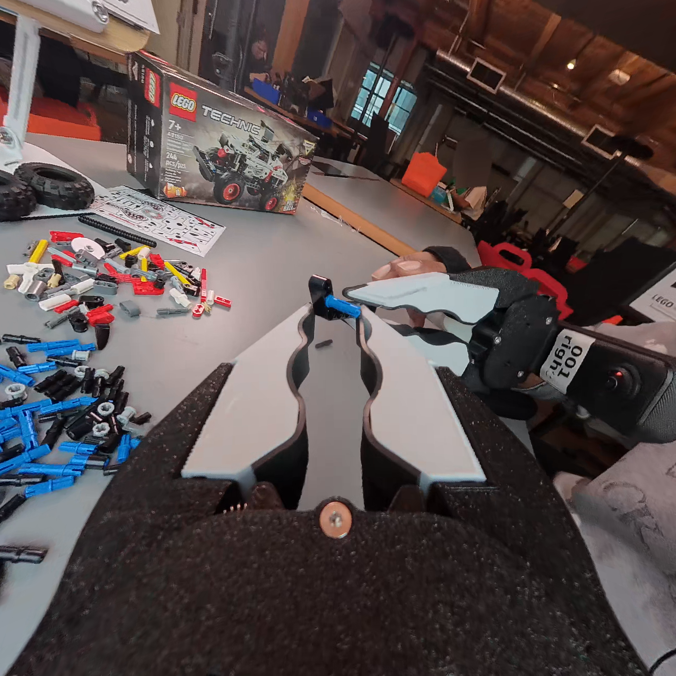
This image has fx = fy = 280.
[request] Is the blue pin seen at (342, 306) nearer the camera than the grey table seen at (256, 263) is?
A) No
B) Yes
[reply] B
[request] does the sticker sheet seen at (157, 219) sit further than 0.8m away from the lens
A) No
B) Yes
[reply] A
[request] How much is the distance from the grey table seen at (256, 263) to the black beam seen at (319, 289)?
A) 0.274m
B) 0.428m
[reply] A
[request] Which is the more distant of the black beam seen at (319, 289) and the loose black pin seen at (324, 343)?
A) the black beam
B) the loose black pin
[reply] B
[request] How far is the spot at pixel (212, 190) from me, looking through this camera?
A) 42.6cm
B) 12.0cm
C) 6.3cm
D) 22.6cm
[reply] A
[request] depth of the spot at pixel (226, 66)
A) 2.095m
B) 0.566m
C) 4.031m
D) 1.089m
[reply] B
